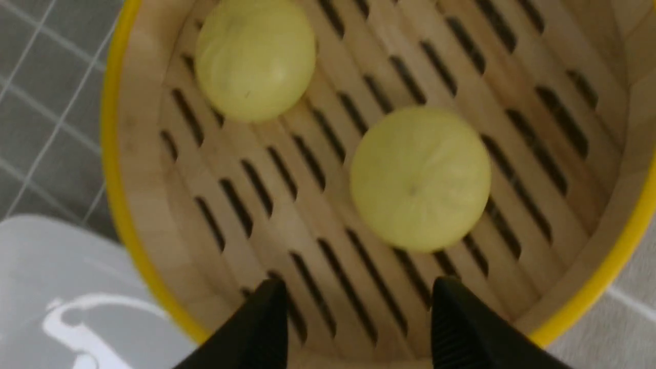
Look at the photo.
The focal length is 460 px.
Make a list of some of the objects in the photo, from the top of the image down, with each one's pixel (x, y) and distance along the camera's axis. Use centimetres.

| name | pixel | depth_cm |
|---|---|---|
| pale yellow disc | [255, 59] | 19.5 |
| yellow round basket | [208, 207] | 23.1 |

